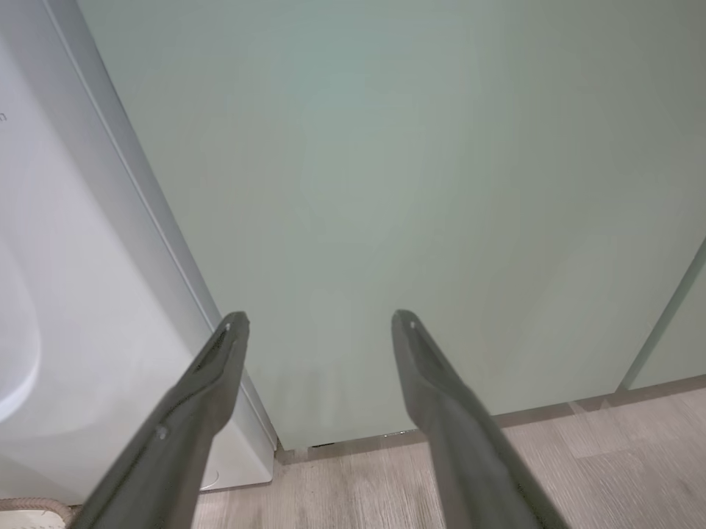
### The washer at (68, 258): less than 170 mm from camera? Reply YES or NO.
NO

### The spot at (511, 338): less than 700 mm from camera? Reply YES or NO.
YES

### The spot at (182, 310): less than 100 mm from camera? Reply YES or NO.
NO

### The spot at (57, 330): less than 100 mm from camera? Reply YES or NO.
NO

### The spot at (156, 319): less than 200 mm from camera? Reply YES or NO.
NO

### The spot at (193, 418): less than 200 mm from camera? Reply YES or NO.
YES

